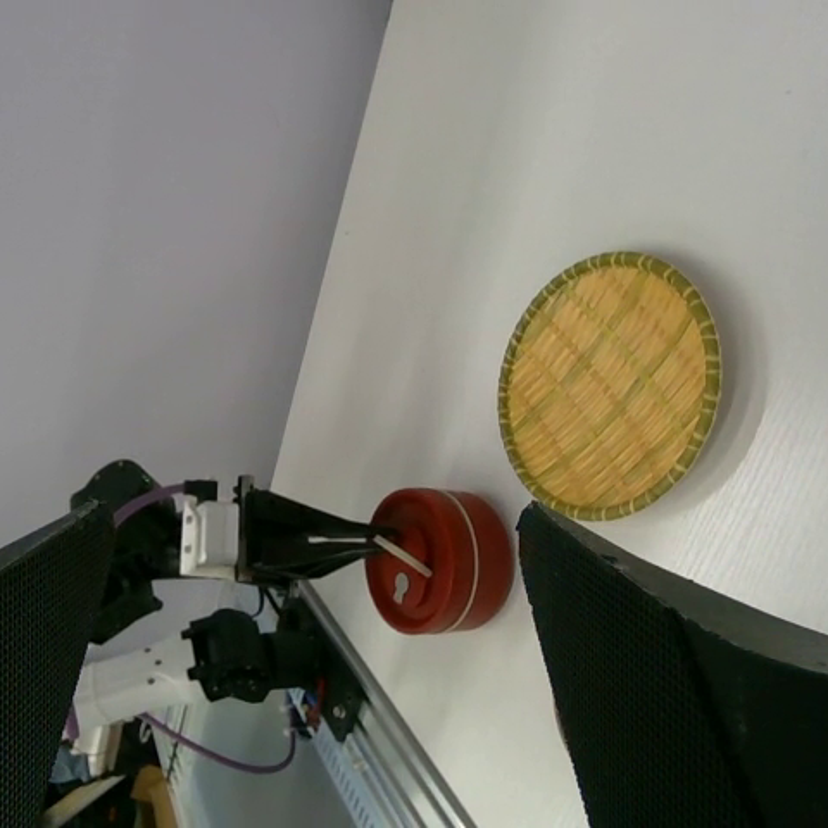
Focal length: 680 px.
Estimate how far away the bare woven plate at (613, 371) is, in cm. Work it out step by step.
Actual span ≈ 17.4 cm
Opposite edges: (609, 254), (609, 518)
Span in pixels = 518 − 254 = 264 px
Depth = focal length × actual span / span in pixels = 680 × 17.4 / 264 = 44.8 cm
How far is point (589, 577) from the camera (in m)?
0.110
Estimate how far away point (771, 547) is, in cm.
35.7
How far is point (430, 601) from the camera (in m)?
0.518
